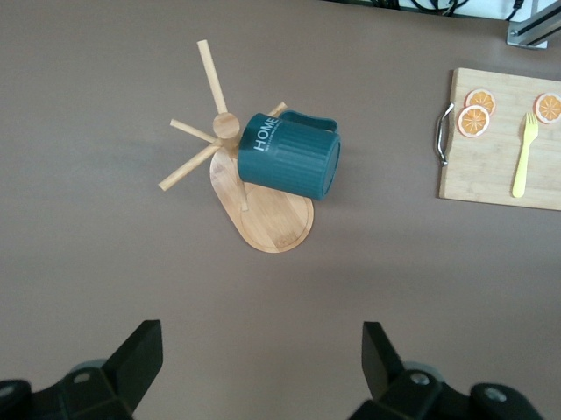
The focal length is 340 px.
[request] Please give the three-axis offset from the jaws to the teal cup near (289, 152). (in cm)
[reply] Right 1.7 centimetres, up 10.8 centimetres, forward 19.4 centimetres
